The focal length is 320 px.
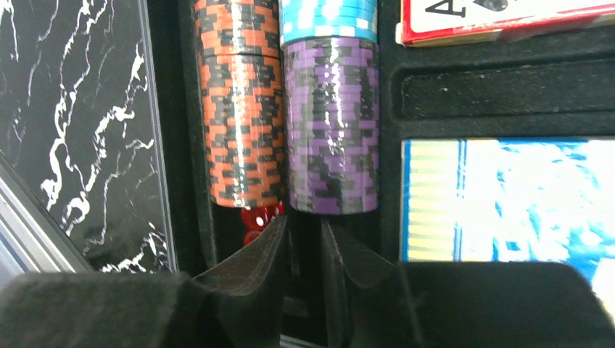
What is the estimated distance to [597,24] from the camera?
0.328 ft

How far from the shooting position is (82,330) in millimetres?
31

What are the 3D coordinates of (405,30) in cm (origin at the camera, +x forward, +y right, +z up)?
(11.5, 3.6, 5.4)

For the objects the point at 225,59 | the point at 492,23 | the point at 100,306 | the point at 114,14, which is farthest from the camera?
the point at 114,14

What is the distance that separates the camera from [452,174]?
11.6 centimetres

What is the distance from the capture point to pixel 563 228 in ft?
0.342

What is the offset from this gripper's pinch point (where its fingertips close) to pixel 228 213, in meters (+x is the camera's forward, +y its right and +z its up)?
(0.019, -0.041, 0.000)

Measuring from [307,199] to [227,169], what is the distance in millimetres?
41

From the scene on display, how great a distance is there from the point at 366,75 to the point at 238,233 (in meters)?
0.106

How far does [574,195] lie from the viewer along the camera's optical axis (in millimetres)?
102

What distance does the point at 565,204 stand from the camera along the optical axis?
0.103 meters

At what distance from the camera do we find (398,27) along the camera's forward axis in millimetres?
117

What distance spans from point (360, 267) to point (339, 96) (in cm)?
6.3

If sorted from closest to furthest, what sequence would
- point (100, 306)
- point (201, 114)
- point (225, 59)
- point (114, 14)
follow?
point (100, 306) < point (225, 59) < point (201, 114) < point (114, 14)

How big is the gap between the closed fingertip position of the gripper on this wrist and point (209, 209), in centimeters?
5.2

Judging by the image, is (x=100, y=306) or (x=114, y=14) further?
(x=114, y=14)

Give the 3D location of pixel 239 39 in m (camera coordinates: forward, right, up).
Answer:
(0.131, -0.029, 0.058)

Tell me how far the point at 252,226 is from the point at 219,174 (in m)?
0.037

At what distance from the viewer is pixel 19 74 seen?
0.277 m

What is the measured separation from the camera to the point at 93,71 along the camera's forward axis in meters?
0.236

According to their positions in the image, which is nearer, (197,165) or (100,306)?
(100,306)

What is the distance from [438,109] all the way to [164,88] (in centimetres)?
12.6

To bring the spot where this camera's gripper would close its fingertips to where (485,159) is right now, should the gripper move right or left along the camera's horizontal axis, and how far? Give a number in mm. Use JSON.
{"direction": "right", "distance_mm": 65}

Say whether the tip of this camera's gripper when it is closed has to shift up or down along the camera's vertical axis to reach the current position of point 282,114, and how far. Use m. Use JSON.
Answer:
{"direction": "up", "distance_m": 0.048}

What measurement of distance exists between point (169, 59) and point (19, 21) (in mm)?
223

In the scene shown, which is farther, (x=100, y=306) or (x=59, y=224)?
(x=59, y=224)

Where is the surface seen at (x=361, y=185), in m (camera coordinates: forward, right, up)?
(0.125, 0.021, -0.003)
